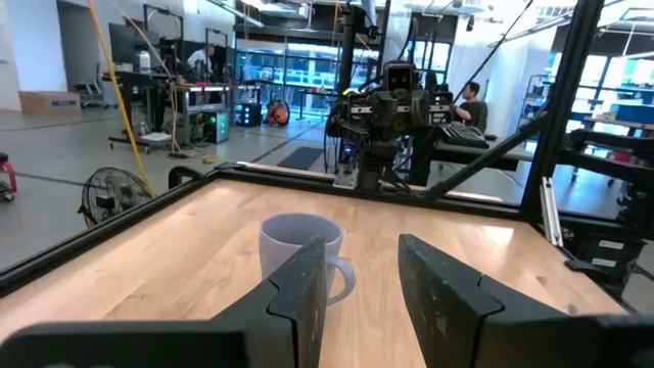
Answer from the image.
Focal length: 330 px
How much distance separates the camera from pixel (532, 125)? About 70.0 centimetres.
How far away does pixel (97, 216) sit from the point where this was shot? 175.3 centimetres, roughly.
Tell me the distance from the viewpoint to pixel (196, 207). 62.9 centimetres or so.
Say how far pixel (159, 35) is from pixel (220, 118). My estimate is 142.4 centimetres.
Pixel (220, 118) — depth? About 492.2 centimetres from the camera.
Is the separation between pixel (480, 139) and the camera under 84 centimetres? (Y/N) N
